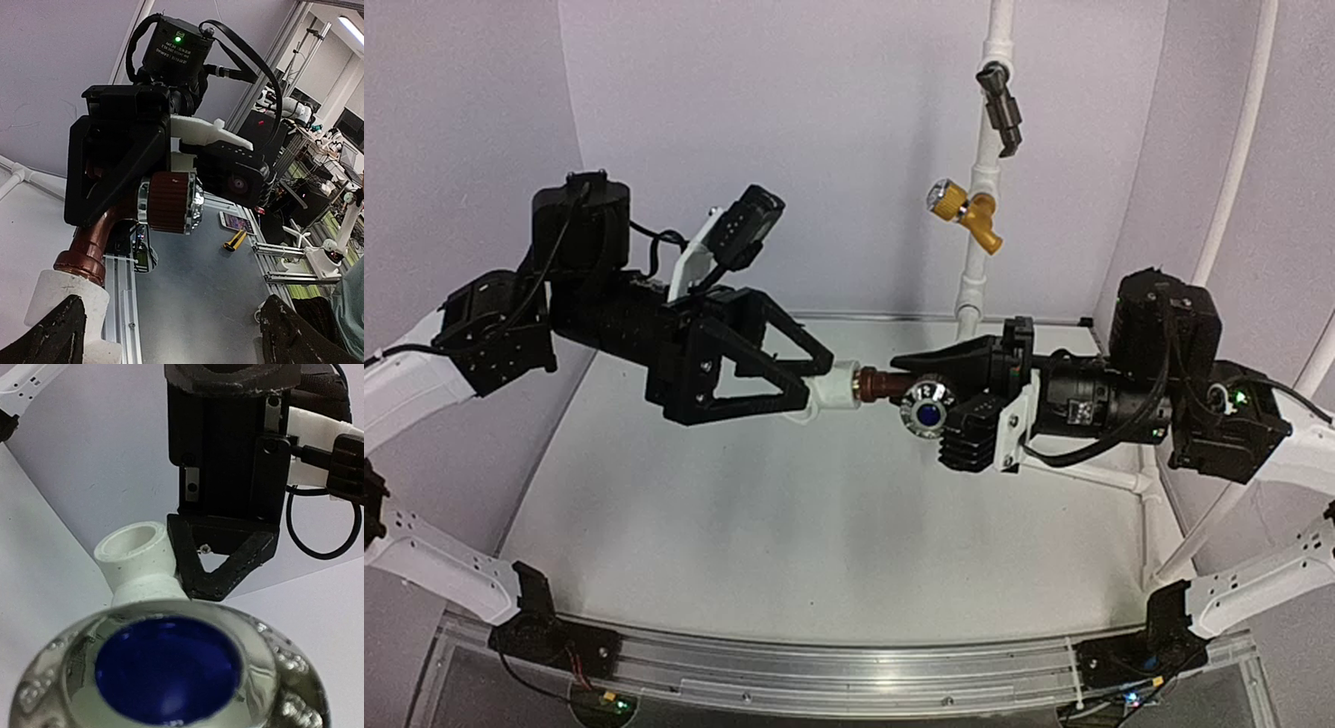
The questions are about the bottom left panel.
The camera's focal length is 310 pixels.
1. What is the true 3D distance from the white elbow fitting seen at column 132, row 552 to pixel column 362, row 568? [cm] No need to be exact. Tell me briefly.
About 95 cm apart.
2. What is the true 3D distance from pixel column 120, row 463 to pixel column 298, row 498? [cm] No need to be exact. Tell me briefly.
About 46 cm apart.
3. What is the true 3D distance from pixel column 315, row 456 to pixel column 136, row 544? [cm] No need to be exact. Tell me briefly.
About 11 cm apart.
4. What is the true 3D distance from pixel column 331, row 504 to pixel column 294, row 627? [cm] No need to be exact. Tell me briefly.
About 36 cm apart.
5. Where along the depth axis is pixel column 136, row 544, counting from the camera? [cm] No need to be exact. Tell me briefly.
Approximately 13 cm.
